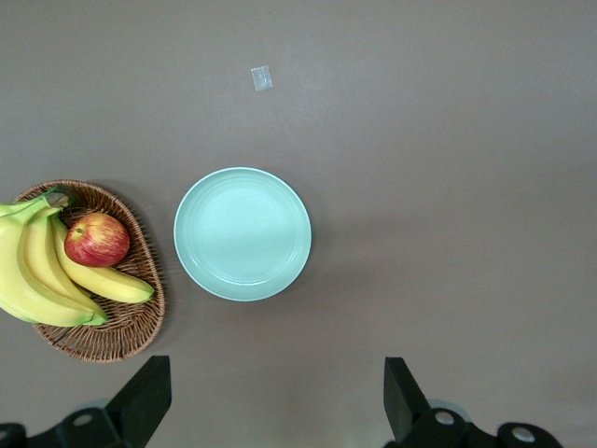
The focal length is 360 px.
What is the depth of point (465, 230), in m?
0.55
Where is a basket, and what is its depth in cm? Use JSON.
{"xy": [134, 324], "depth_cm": 55.8}
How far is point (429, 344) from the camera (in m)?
0.58
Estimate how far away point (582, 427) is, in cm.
61.4
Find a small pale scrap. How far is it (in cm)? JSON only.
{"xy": [262, 78], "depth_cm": 50.0}
